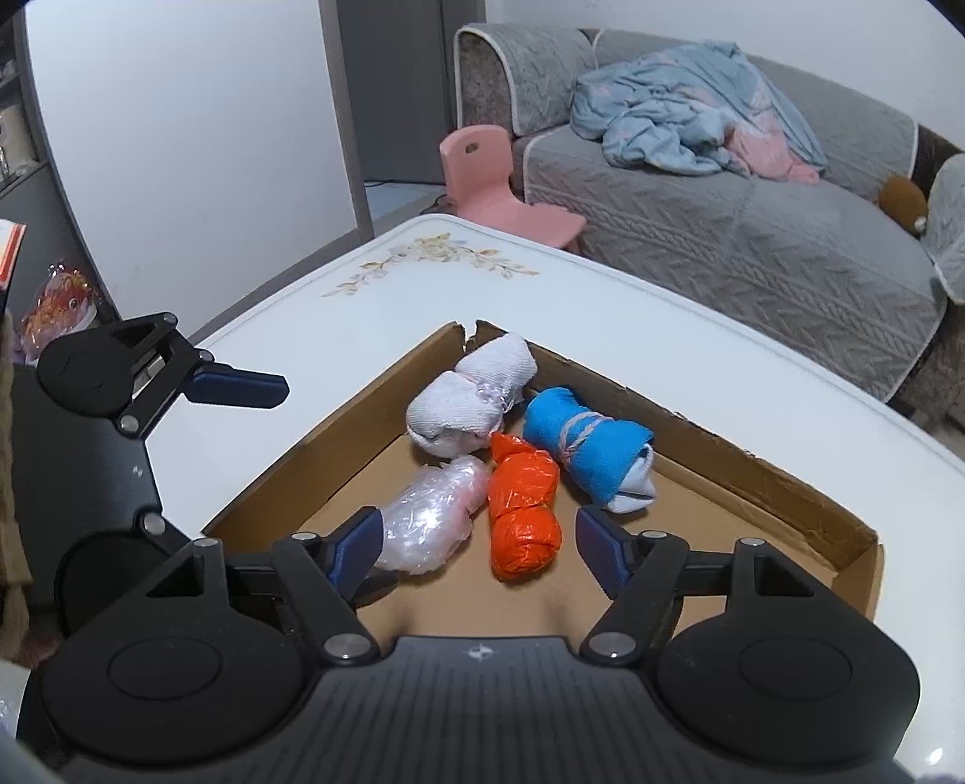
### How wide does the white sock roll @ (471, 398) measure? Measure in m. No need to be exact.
0.05m

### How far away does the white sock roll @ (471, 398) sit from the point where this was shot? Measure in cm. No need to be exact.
26cm

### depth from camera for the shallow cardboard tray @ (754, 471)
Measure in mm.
230mm

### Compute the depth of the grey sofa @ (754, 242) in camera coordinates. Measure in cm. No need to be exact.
83cm

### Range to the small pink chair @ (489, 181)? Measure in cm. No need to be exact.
106cm

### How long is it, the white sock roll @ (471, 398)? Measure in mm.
90mm

